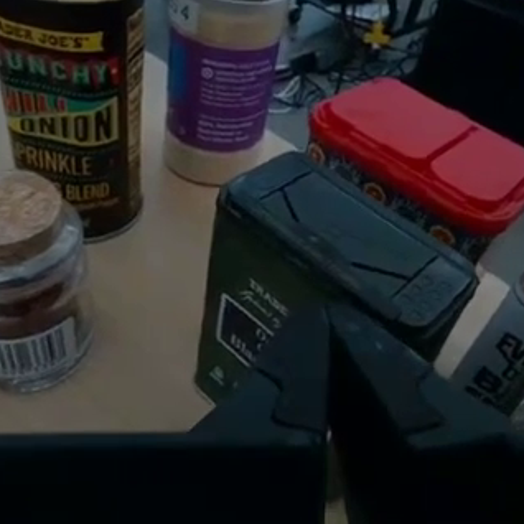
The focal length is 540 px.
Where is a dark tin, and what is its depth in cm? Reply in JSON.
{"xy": [68, 43], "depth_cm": 15.7}
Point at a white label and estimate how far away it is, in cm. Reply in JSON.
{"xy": [17, 358], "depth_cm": 14.8}
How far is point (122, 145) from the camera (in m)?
0.191
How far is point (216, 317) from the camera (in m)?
0.140
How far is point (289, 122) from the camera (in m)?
1.999
